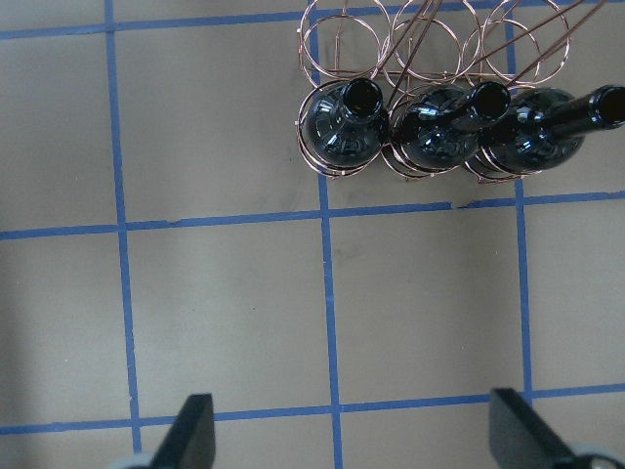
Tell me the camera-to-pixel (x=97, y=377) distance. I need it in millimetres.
549 millimeters.
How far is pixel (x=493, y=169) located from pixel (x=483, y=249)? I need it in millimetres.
Approximately 125 millimeters.
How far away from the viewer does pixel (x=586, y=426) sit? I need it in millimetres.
The camera is 558 millimeters from pixel (x=586, y=426).
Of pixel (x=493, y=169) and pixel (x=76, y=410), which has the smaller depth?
pixel (x=493, y=169)
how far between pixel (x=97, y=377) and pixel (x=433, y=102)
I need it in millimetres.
Roughly 495 millimeters.
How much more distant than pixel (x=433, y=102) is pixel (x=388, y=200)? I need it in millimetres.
Pixel (x=388, y=200) sits 168 millimeters further back.
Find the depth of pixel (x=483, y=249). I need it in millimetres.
Looks like 550 millimeters.
